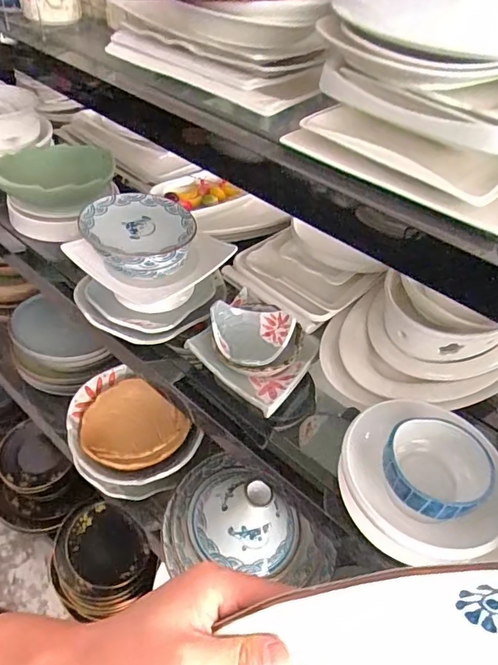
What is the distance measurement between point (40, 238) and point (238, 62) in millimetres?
569

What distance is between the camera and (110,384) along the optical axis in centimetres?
98.8

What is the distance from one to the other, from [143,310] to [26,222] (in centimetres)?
36.0

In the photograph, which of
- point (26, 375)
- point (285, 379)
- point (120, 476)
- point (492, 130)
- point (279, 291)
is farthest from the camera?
point (26, 375)

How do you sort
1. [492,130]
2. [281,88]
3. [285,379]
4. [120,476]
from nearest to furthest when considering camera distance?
[492,130] → [281,88] → [285,379] → [120,476]

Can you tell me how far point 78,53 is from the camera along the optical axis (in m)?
0.650

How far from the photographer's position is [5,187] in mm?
860

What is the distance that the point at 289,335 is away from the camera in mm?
682

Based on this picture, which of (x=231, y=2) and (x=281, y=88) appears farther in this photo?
(x=281, y=88)

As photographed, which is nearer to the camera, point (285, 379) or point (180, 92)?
point (180, 92)

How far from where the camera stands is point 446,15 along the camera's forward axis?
0.488 m

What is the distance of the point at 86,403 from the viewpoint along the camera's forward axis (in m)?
0.962

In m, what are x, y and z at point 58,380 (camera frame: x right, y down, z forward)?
(-0.426, 0.107, 1.026)

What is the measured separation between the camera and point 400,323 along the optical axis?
0.681 meters

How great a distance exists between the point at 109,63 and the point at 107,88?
7.2 cm

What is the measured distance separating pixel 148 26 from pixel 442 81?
374 mm

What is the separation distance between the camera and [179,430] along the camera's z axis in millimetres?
909

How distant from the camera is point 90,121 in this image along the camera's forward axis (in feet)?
3.585

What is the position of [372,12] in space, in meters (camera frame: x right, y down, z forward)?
(0.129, -0.332, 0.477)

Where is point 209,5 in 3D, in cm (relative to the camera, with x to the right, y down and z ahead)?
(-4.4, -36.0, 50.5)

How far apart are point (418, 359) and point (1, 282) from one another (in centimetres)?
98.4

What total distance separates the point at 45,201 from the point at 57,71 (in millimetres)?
327

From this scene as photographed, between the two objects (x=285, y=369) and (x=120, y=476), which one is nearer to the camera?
(x=285, y=369)
